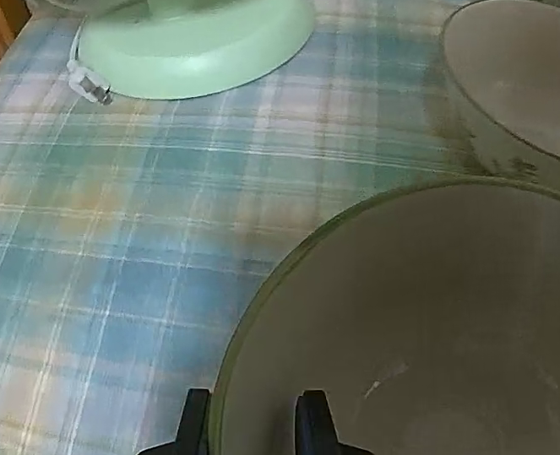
The large grey bowl at column 467, row 355 has a depth from the camera of 14.4cm.
From the lens, the spot at pixel column 396, row 102 is about 30.6cm away.
The photo places the spot at pixel column 38, row 414 at a depth of 20.9cm.
Between the spot at pixel column 169, row 83 and the spot at pixel column 22, row 311, the one that comes first in depth is the spot at pixel column 22, row 311.
Given the spot at pixel column 250, row 184 and the spot at pixel column 92, row 51, the farther one from the lens is the spot at pixel column 92, row 51.
Measured from the camera, the spot at pixel column 236, row 45 is 31.6cm away.
